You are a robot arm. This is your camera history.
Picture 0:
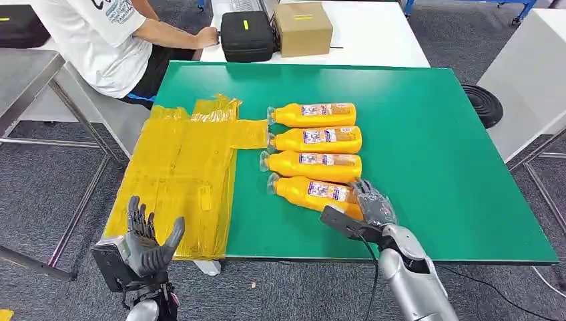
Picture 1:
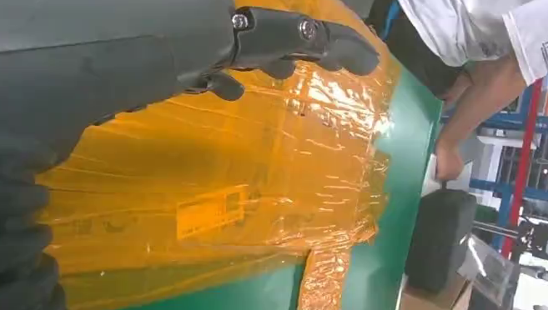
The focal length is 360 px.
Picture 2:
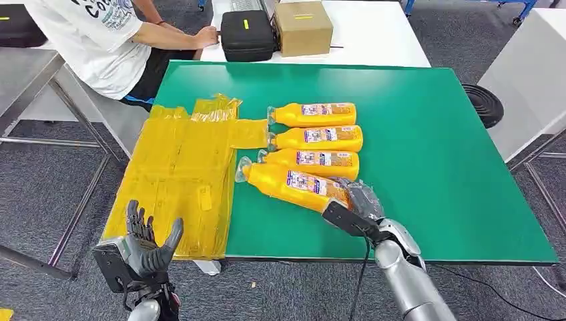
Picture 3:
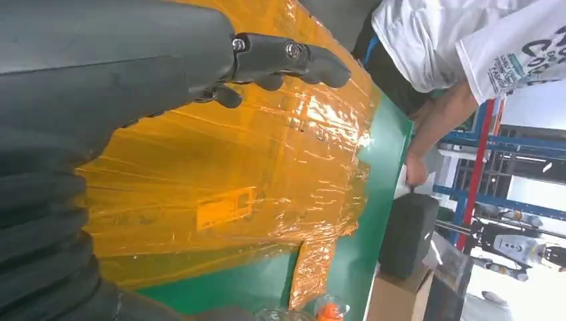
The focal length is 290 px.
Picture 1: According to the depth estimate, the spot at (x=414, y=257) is 84.1 cm from the camera.
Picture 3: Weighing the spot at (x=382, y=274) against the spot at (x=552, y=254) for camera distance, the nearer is the spot at (x=382, y=274).
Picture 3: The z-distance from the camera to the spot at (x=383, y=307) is 87.3 cm.
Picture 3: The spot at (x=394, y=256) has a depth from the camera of 83.6 cm.
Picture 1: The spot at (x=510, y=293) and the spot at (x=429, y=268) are 44.5 cm apart.
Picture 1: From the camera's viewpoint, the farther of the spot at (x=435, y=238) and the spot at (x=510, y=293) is the spot at (x=510, y=293).
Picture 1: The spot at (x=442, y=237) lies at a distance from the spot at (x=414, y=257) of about 8.4 cm.
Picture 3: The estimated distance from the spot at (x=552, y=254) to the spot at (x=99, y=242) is 339.8 cm.
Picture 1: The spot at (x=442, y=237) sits 80.5 cm from the camera.
